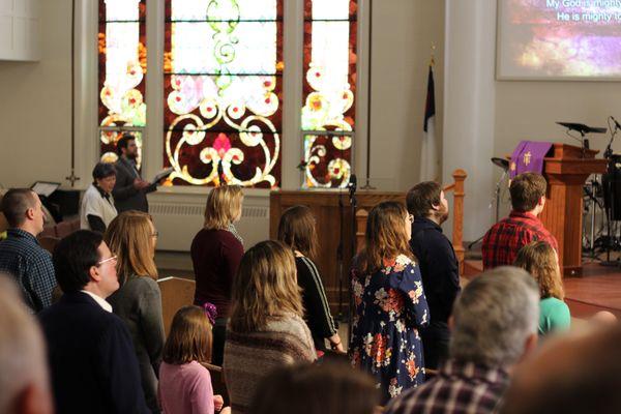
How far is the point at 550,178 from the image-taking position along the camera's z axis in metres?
8.21

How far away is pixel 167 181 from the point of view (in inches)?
481

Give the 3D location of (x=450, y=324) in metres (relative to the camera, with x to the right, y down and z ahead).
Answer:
(0.30, 0.25, 2.25)

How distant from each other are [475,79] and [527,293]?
871cm

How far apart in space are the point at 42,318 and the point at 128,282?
938mm

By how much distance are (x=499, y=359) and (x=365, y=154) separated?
9.40 m

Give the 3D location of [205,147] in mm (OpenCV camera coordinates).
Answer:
(-1212, -686, 12148)

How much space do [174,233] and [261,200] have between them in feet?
3.65

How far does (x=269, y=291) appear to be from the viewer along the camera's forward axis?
3332 mm

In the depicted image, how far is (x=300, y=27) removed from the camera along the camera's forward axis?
11.7 meters

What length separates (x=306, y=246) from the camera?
444cm

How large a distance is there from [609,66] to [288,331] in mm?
8031

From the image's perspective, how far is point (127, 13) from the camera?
1226 cm

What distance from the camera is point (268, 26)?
11.9 meters

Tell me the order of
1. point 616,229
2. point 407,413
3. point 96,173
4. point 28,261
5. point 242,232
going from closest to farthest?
1. point 407,413
2. point 28,261
3. point 96,173
4. point 616,229
5. point 242,232

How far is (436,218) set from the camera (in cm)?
491

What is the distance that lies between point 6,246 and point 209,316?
1295 mm

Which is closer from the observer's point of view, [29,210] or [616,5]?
[29,210]

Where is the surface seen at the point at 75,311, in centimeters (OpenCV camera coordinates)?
(-67, 29, 299)

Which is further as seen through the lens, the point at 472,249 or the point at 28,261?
the point at 472,249

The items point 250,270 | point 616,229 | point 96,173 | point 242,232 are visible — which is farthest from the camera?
point 242,232

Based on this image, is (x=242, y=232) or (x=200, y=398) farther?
(x=242, y=232)

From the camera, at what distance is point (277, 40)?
38.9ft
